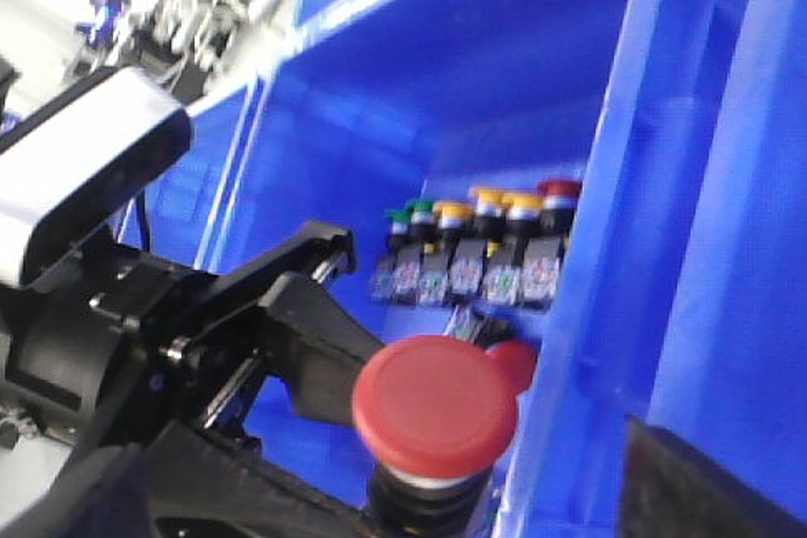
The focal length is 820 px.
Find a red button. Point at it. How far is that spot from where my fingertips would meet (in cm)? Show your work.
Where the fingertips would meet: pixel (386, 497), depth ≈ 11.7 cm
Red button: pixel (435, 412), depth ≈ 18.6 cm
Forward = object depth − fingertip depth = 18.6 − 11.7 = 6.9 cm
Right of the fingertips ≈ 1.3 cm
Down from the fingertips ≈ 0.0 cm
Total distance = √(forward² + right² + down²) = √(6.9² + 1.3² + 0.0²) = 7.0 cm
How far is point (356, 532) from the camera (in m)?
0.20
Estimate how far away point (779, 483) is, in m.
0.22
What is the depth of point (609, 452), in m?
0.27
